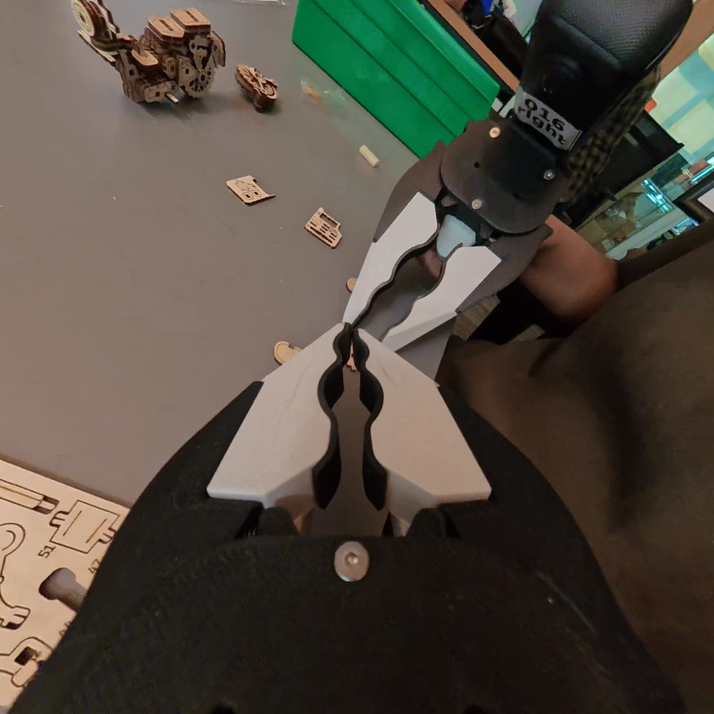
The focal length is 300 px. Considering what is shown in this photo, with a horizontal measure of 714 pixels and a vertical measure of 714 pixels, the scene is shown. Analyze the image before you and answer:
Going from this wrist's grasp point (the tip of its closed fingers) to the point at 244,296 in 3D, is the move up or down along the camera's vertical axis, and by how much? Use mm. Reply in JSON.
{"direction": "up", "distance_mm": 23}

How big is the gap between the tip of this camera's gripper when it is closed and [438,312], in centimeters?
6.2

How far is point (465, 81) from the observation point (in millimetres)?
365

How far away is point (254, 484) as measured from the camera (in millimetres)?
66

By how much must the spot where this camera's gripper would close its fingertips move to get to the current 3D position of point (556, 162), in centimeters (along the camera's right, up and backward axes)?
(11.4, 9.7, -1.9)

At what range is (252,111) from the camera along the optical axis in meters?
0.28

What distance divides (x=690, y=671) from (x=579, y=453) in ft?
0.33

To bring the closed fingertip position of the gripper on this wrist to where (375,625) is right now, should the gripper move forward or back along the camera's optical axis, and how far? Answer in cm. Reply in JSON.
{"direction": "back", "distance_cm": 10.9}

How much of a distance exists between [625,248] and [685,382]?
4.04 meters

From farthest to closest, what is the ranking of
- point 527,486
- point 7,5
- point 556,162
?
point 7,5, point 556,162, point 527,486

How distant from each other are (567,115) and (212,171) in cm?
21.9

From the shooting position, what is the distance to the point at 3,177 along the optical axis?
146mm

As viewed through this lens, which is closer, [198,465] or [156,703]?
[156,703]

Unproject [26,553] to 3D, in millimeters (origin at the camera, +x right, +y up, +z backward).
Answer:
(-104, -62, -94)

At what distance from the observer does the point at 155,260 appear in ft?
0.54

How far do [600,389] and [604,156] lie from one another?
2.00 m

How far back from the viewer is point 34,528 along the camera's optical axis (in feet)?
0.32

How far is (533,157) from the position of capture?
0.17 m

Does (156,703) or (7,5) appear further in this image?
(7,5)

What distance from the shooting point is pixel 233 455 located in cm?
7.2

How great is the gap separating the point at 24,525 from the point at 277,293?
15.0cm

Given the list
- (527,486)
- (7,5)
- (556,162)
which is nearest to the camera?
(527,486)

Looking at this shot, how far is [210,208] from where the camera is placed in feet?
0.66

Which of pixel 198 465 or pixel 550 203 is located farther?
pixel 550 203

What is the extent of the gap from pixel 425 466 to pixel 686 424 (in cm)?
18.2

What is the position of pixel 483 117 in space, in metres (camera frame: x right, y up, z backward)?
(0.162, 0.307, -0.385)

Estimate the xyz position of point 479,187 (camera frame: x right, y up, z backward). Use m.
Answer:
(0.072, 0.100, -0.177)
